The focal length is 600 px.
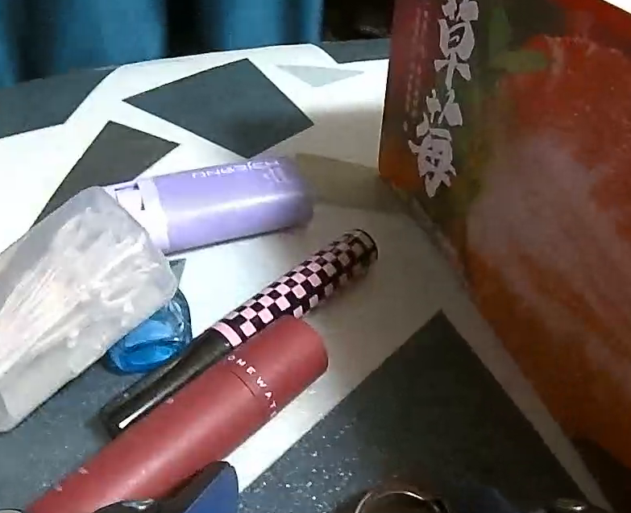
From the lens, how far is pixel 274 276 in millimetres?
242

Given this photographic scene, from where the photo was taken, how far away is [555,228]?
17.4cm

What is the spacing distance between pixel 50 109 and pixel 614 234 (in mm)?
363

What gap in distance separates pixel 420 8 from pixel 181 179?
0.12 meters

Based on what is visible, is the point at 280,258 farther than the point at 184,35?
No

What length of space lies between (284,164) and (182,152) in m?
0.08

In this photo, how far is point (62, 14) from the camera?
0.42 metres

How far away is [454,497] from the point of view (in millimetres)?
166

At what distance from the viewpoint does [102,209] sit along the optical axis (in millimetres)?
196

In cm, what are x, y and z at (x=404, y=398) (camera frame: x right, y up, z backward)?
(2.9, -4.7, -19.5)

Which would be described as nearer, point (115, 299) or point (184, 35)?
point (115, 299)

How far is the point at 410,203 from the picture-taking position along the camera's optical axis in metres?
0.28

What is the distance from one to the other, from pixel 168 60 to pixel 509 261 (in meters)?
0.35

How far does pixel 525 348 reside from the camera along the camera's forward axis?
0.20m

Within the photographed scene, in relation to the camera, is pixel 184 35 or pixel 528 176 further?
pixel 184 35

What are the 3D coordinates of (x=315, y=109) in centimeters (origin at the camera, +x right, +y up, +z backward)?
(-0.1, 9.3, -37.3)

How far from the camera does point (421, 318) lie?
0.23 meters
